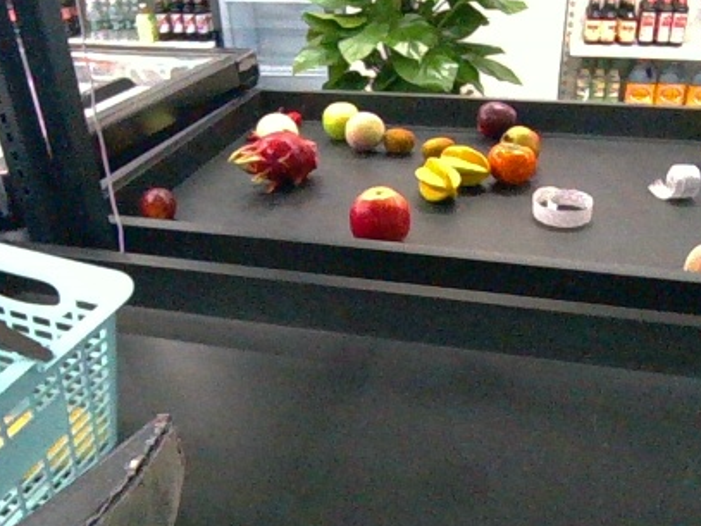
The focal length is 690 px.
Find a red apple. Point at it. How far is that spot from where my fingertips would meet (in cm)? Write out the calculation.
Where the fingertips would meet: at (444, 432), depth ≈ 10.0 cm
Red apple: at (381, 209), depth ≈ 106.5 cm
Forward = object depth − fingertip depth = 106.5 − 10.0 = 96.5 cm
Right of the fingertips ≈ -2.2 cm
Down from the fingertips ≈ -12.9 cm
Total distance = √(forward² + right² + down²) = √(96.5² + (-2.2)² + (-12.9)²) = 97.4 cm
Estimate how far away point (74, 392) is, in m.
0.543
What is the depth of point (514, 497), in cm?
63.5
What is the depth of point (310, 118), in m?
1.624
